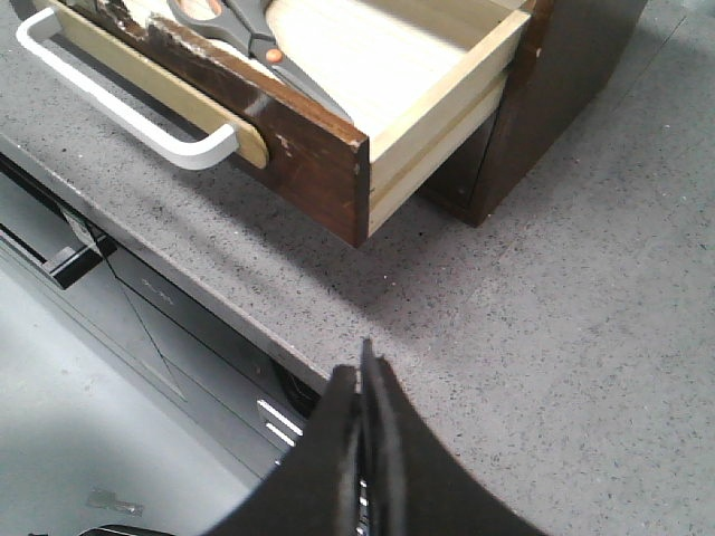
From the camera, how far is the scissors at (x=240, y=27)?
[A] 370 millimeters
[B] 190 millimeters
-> A
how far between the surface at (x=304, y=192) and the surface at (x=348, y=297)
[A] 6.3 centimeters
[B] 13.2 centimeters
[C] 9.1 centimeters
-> B
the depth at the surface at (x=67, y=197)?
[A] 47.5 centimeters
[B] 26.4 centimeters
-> A
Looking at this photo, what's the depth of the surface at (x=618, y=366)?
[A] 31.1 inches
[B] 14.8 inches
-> B
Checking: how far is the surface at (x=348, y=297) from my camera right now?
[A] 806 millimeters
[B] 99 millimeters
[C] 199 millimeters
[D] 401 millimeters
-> D
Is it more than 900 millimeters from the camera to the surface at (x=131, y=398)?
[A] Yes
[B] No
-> A
